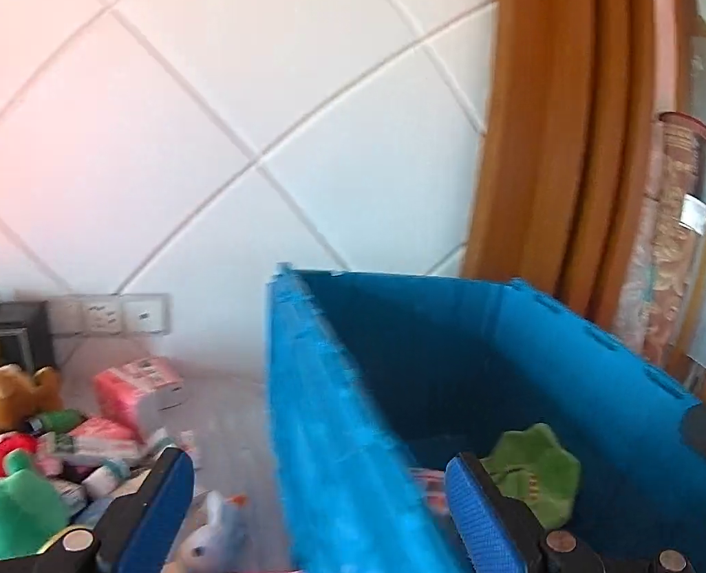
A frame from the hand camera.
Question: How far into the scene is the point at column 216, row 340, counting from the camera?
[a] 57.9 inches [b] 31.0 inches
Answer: [b]

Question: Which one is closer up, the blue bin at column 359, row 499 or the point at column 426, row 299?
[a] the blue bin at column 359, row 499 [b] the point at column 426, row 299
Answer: [a]

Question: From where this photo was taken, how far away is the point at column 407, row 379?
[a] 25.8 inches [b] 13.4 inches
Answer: [a]

